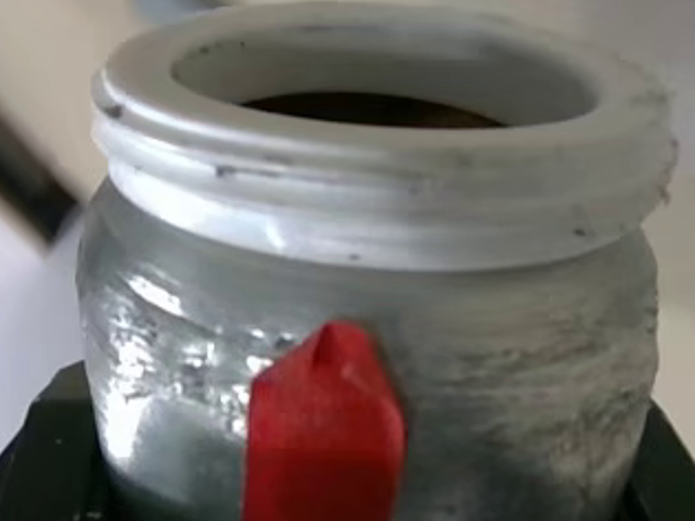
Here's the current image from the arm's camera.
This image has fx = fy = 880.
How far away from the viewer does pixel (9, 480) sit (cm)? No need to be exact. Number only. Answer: 7
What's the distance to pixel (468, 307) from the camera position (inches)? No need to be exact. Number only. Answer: 2
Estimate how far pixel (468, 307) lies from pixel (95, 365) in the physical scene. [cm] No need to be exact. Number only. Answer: 3
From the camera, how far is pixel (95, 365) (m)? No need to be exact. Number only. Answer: 0.07
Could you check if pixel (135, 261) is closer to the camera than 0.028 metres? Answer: nope
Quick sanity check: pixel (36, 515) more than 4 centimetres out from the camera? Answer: yep
